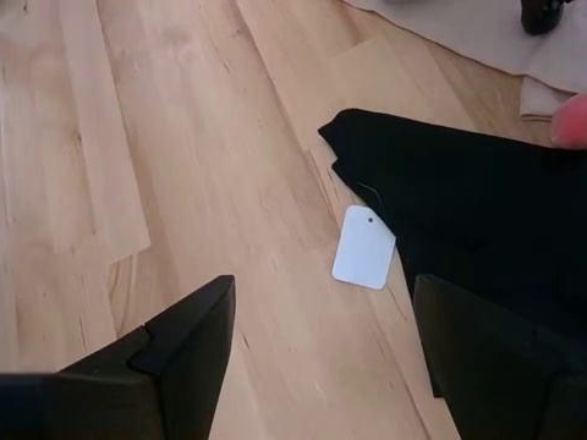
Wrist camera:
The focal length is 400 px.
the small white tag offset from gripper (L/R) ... right: 3.6 cm
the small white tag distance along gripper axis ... 14.5 cm
